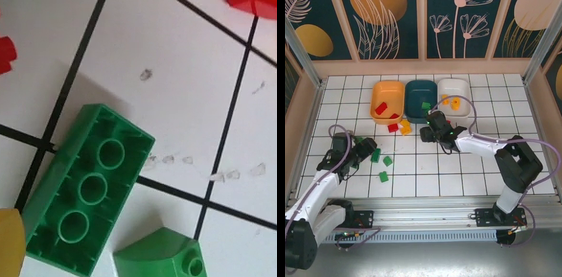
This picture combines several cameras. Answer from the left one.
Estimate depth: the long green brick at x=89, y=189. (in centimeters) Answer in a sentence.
It's roughly 16.1 cm from the lens.
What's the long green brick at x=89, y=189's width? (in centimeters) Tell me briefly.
About 3.6 cm across.
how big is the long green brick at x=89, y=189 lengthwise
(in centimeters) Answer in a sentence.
It comes to about 6.3 cm.
